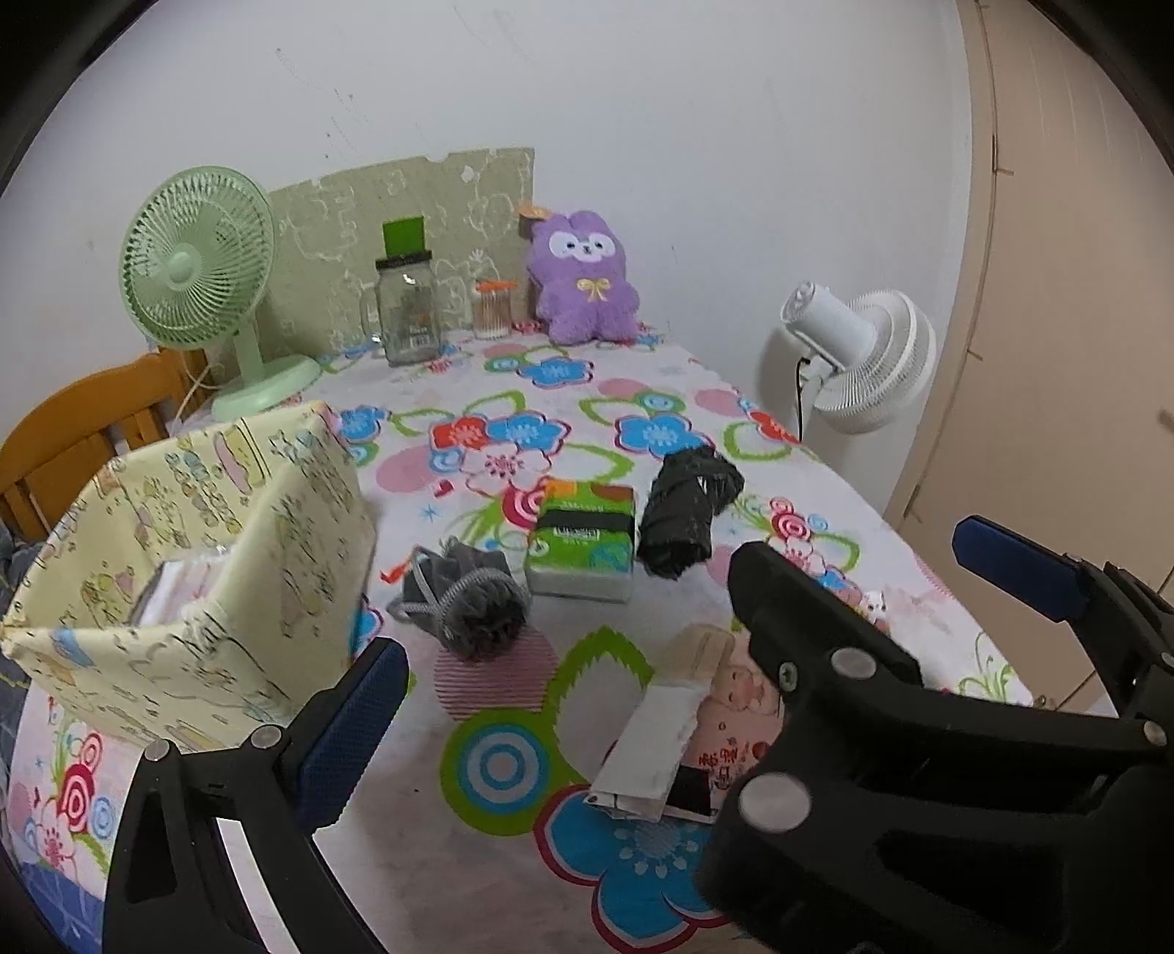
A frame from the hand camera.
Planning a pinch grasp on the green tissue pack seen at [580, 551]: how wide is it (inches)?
Approximately 2.1 in.

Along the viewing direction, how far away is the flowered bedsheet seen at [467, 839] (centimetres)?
Approximately 13.5 cm.

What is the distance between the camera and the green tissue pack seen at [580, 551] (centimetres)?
Approximately 22.5 cm.

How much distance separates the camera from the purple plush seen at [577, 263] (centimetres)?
Approximately 52.7 cm.

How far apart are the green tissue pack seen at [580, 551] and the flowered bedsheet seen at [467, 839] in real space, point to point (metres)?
Approximately 0.145 m.

